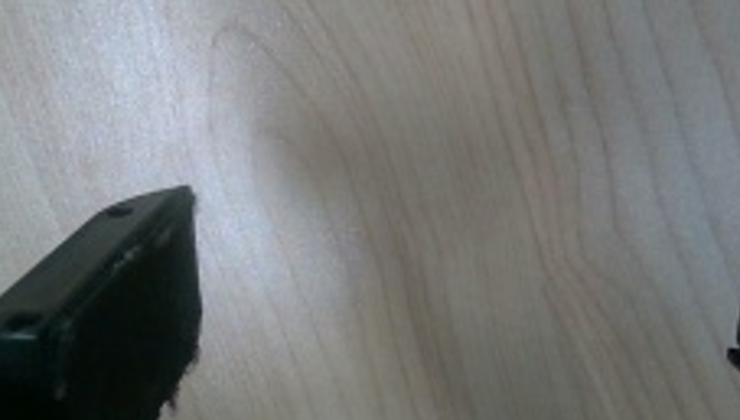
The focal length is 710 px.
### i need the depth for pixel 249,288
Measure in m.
about 0.151m

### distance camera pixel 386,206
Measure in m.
about 0.147m

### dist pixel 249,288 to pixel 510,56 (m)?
about 0.072m

